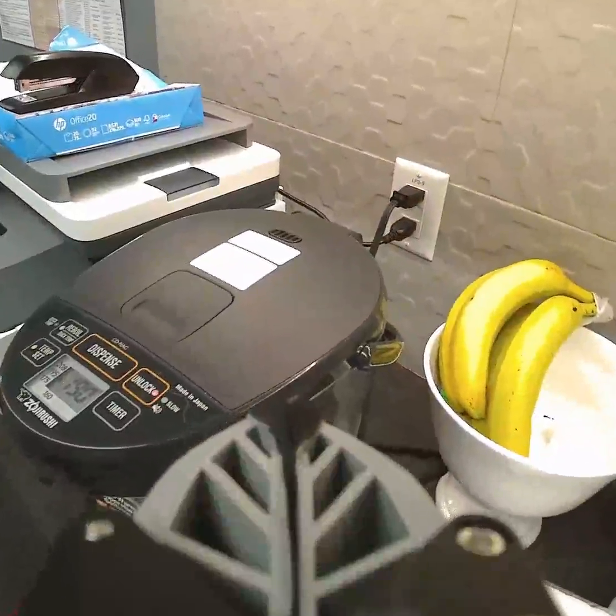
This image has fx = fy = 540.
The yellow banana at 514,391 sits 18 inches from the camera.
